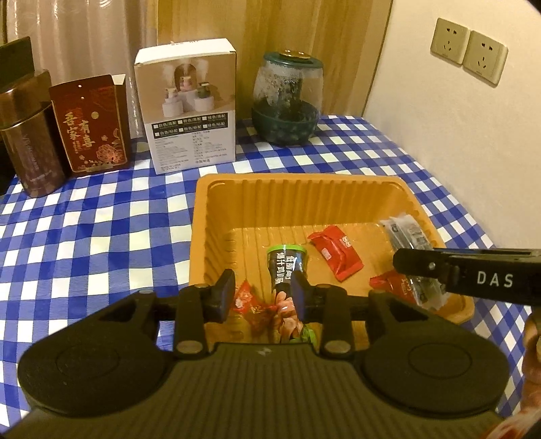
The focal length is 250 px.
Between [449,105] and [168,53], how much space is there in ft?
1.67

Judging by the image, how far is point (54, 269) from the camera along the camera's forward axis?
0.742 feet

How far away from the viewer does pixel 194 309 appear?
0.262 ft

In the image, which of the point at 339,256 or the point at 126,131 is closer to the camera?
the point at 339,256

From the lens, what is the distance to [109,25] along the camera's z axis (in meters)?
0.75

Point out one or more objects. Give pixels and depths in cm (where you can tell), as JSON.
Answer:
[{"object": "green-and-black snack packet", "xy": [286, 266]}, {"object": "white carton", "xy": [188, 108], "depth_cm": 31.1}, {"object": "red packet", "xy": [336, 257], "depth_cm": 27.3}, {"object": "small red candy", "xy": [247, 299], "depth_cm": 22.3}, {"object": "green-lidded glass jar", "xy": [287, 98]}, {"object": "orange plastic tray", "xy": [304, 182], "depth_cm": 29.1}]

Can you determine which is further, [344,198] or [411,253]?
[344,198]

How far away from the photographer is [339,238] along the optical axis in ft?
0.92

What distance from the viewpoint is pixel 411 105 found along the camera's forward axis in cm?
46.4

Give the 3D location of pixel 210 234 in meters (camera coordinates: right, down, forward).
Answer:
(-0.051, 0.021, 0.238)

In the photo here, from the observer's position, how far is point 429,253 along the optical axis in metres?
0.14

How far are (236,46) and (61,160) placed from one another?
1.207 feet

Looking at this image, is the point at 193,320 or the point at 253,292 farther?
the point at 253,292

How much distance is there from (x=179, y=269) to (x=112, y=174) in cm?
22.2

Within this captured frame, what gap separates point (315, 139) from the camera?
0.49 meters

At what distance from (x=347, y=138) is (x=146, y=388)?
0.55 metres

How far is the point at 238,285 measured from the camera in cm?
25.6

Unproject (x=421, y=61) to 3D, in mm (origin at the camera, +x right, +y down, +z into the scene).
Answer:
(342, -329, 392)
